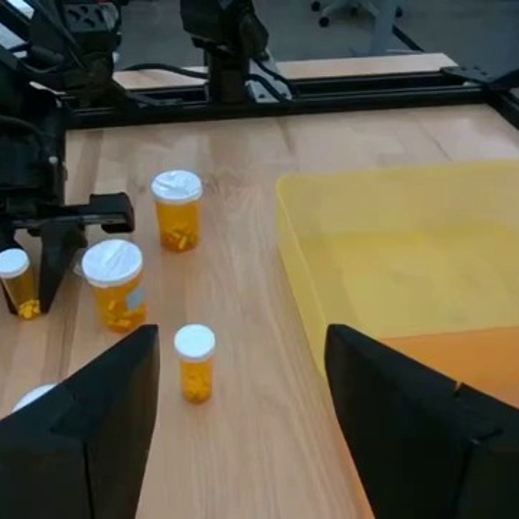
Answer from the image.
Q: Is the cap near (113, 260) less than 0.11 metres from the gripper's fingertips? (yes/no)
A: no
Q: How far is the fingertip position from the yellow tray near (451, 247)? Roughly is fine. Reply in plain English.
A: It's 0.41 metres.
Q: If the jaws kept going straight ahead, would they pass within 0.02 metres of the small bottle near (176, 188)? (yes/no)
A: no
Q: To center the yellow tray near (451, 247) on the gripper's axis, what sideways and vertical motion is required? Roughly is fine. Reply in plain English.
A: Aligning the claw with the yellow tray near (451, 247) in the end effector's frame takes 0.23 metres right and 0.09 metres down.
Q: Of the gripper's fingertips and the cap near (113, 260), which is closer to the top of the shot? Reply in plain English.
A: The cap near (113, 260) is closer to the top edge than the gripper's fingertips.
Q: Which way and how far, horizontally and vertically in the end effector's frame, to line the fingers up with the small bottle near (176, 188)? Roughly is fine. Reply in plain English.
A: It's 0.03 metres left and 0.03 metres down in the gripper's frame.
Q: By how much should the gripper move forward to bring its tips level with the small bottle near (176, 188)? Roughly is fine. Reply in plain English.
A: 0.32 metres more.
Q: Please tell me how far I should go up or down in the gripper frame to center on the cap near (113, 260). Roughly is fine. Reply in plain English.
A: The up/down move of the end effector in its own frame that lines it up with the cap near (113, 260) is 0.07 metres down.
